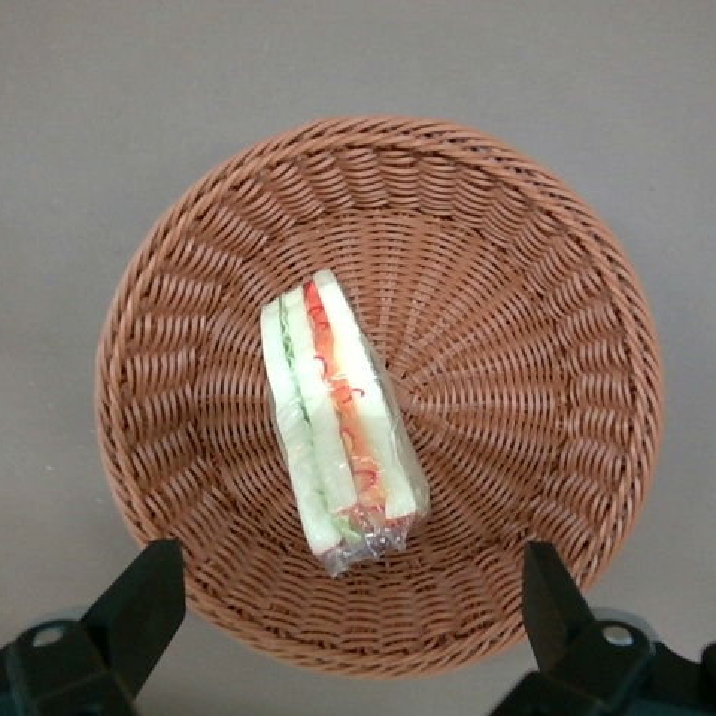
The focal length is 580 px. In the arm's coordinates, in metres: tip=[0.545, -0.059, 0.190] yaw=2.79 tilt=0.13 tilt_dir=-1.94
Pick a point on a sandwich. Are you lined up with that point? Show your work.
Sandwich: pixel (339, 425)
Spot straight below the gripper: (369, 488)
Error right in the picture ≈ -0.014 m
Error up in the picture ≈ 0.023 m
Picture right, in the arm's axes = (cos(yaw), sin(yaw)) = (cos(2.79), sin(2.79)) = (-0.939, 0.344)
Picture up, in the arm's axes = (-sin(yaw), cos(yaw)) = (-0.344, -0.939)
Move = error right * picture right + error up * picture up = -0.014 * (-0.939, 0.344) + 0.023 * (-0.344, -0.939) = (0.005, -0.026) m
Target = tip + move = (0.545, -0.059) + (0.005, -0.026) = (0.550, -0.085) m
Length of the move = sqrt(0.005^2 + (-0.026)^2) = 0.026 m
Lined up (within 0.02 m)? 0.026 >= 0.02, so no
